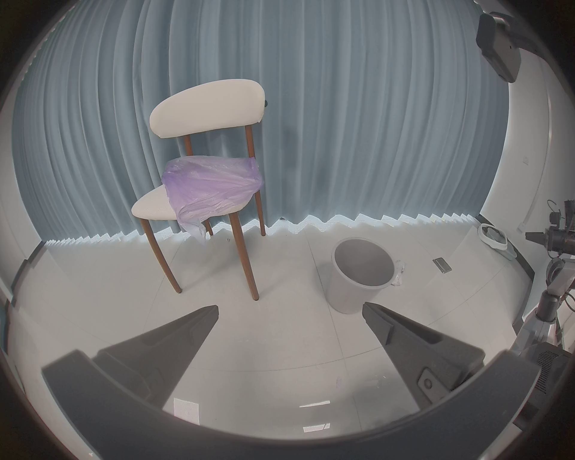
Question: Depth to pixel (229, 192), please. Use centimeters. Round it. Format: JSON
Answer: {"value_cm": 35}

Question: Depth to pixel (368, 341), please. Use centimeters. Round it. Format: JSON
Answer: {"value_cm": 46}

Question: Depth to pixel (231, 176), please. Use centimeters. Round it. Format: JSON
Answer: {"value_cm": 41}

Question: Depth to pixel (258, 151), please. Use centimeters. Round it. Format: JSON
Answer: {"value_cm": 68}

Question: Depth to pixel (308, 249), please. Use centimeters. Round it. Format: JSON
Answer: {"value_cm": 86}

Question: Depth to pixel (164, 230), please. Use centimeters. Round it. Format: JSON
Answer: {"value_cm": 97}

